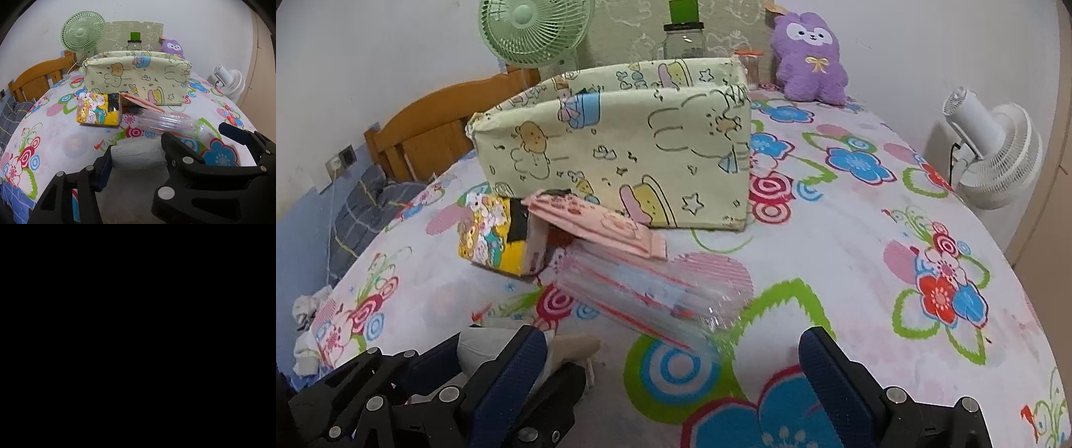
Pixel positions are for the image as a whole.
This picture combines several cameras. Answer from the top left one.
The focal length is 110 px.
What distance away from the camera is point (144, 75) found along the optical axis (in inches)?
6.52

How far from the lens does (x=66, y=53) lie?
0.446m

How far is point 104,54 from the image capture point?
242 mm

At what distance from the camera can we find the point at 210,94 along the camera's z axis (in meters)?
0.285

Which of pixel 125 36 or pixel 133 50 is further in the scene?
pixel 125 36

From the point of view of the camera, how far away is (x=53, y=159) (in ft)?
0.362

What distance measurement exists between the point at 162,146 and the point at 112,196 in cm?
7.6

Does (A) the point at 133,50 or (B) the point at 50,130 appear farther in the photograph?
(A) the point at 133,50

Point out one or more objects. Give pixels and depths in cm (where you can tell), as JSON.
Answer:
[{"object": "yellow tissue pack", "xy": [98, 112], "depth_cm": 15.3}, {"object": "clear plastic packet", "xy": [167, 121]}, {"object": "pale green fabric box", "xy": [138, 77], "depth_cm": 16.8}, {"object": "flowered tablecloth", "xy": [57, 138], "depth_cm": 14.1}]

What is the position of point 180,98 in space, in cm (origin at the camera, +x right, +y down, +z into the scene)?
(8.5, -4.5, 20.3)

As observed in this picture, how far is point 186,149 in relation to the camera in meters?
0.069

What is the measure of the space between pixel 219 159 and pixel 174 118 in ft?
0.328

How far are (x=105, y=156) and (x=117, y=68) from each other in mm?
131

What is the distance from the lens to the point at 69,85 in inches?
12.09

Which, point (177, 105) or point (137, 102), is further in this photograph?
point (177, 105)

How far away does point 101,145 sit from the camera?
14.0 centimetres

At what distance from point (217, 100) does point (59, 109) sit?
44.3 cm

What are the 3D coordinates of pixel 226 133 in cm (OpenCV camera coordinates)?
(12.8, 2.0, 11.6)
